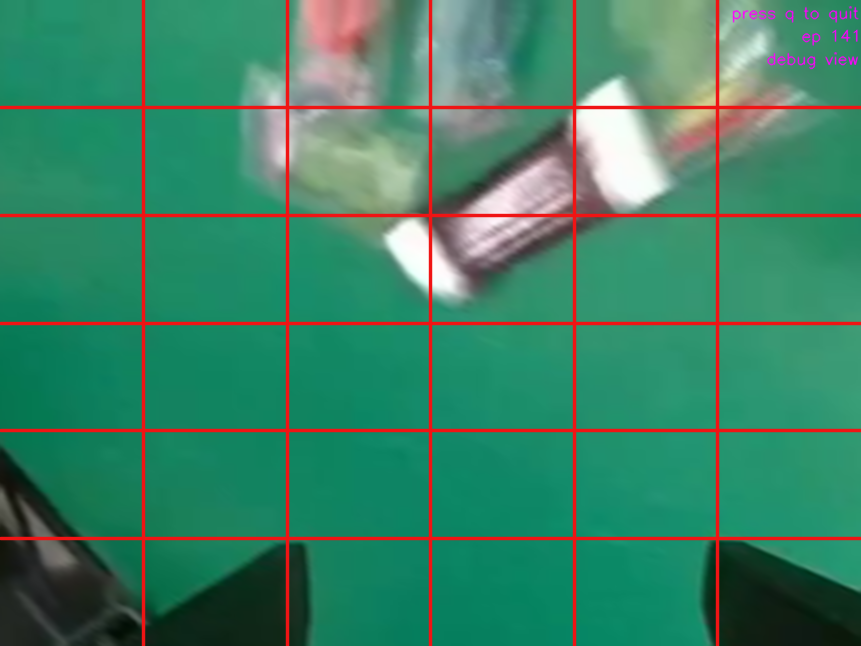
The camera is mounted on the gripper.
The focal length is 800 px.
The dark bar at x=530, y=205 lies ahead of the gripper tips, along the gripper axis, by 14.9 cm.
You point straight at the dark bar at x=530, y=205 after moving 1.4 cm right and 3.8 cm up.
